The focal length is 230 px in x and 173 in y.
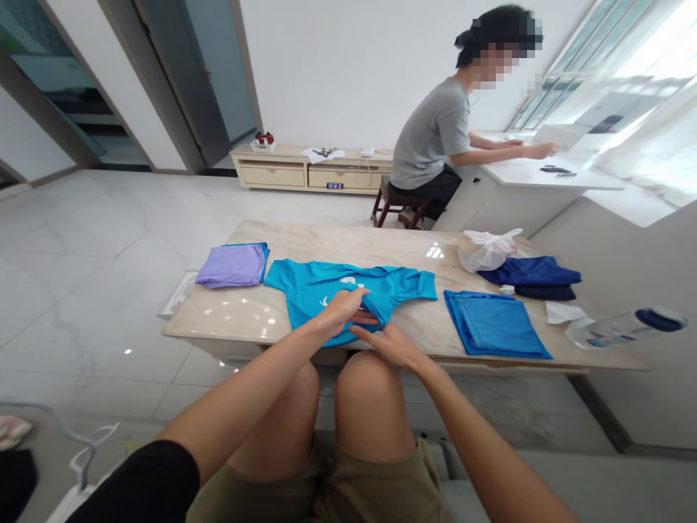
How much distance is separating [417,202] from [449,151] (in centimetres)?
41.4

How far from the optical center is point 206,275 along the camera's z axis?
2.292 feet

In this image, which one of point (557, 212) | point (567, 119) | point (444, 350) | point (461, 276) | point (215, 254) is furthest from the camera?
point (567, 119)

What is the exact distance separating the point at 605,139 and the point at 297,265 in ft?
8.917

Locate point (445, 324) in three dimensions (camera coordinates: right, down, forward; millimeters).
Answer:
(283, 252, 711)

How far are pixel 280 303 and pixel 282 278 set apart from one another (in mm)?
118

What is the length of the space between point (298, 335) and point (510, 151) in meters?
1.355

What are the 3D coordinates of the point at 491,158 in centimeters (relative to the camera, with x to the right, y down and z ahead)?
(63.3, -61.5, 109.3)

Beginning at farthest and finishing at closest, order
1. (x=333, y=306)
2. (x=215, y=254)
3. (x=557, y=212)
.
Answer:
(x=557, y=212), (x=215, y=254), (x=333, y=306)

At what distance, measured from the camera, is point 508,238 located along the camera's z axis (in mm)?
854

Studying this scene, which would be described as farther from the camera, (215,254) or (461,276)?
(461,276)

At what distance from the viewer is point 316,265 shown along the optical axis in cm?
82.8

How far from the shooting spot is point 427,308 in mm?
750

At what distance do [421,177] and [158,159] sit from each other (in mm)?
2667

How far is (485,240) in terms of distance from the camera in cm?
84.8

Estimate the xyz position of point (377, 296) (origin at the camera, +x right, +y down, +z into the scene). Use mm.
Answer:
(52, 90, 442)

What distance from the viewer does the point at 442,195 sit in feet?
4.763

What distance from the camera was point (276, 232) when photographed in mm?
987

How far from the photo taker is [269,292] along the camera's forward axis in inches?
28.33

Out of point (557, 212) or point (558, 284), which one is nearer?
point (558, 284)

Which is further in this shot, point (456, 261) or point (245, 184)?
point (245, 184)

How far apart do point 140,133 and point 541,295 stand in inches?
132.03

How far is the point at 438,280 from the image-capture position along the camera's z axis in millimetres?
856
